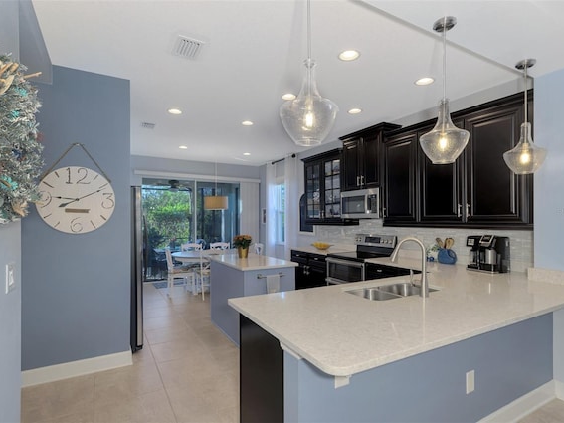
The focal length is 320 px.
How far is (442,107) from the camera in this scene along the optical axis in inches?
80.0

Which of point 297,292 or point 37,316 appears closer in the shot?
point 297,292

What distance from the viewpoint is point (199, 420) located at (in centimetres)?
218

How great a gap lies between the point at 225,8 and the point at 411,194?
2663 mm

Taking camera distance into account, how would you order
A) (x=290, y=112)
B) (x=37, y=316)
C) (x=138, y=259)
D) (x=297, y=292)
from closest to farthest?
(x=290, y=112), (x=297, y=292), (x=37, y=316), (x=138, y=259)

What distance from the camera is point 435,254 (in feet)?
11.8

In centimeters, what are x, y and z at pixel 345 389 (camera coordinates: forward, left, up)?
(152, -30, -85)

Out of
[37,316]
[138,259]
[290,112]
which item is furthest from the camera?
[138,259]

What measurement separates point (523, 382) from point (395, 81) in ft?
8.55

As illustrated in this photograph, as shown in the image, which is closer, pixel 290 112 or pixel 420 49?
pixel 290 112

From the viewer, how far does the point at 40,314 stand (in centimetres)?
262

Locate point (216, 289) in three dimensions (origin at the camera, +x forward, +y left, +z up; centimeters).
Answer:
(399, 83, -98)

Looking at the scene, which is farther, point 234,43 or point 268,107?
point 268,107

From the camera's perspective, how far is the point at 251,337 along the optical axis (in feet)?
6.03

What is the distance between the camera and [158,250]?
22.4 feet

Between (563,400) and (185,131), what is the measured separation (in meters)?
4.92

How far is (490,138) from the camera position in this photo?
288cm

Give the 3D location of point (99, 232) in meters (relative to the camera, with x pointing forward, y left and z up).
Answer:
(2.82, 1.63, -0.19)

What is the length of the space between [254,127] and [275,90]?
138cm

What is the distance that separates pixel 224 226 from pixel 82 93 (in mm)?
4938

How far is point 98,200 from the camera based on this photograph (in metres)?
2.80

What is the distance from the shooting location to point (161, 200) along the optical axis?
681cm

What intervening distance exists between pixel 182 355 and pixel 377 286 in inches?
83.0
